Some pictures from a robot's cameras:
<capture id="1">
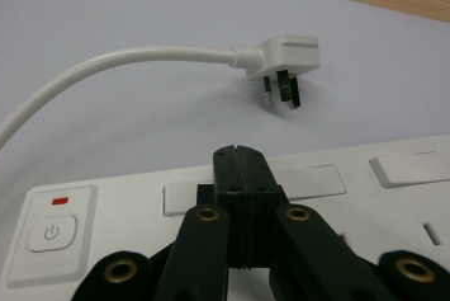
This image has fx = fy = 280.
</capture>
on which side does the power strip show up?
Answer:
right
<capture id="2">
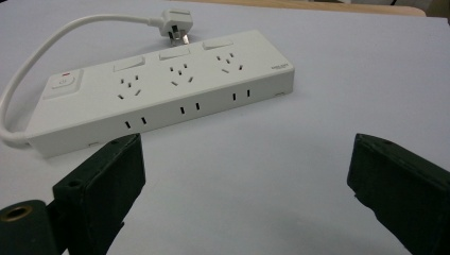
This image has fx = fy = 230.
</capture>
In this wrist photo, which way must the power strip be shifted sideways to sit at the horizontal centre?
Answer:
right
